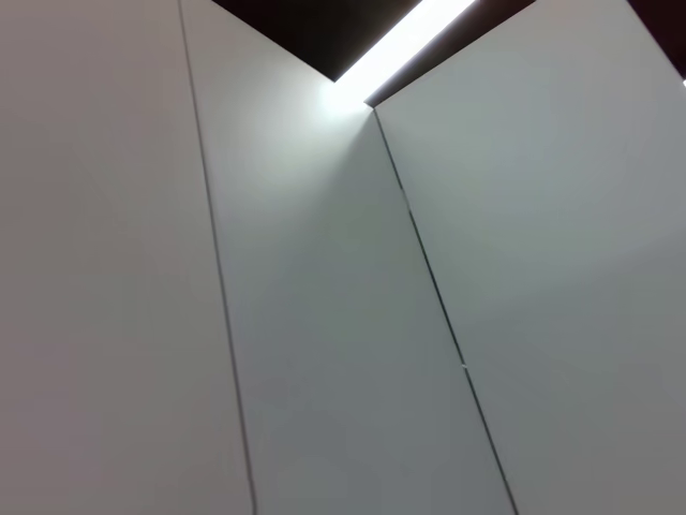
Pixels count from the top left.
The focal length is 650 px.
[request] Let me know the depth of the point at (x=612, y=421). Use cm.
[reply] I'd say 78.7 centimeters.
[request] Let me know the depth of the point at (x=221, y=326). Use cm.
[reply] I'd say 52.0 centimeters.
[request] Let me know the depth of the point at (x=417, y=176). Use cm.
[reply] I'd say 105.2 centimeters.
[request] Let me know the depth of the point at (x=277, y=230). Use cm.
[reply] I'd say 66.2 centimeters.
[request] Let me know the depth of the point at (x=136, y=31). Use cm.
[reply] I'd say 61.8 centimeters.
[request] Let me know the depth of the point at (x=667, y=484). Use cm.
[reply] I'd say 73.5 centimeters.
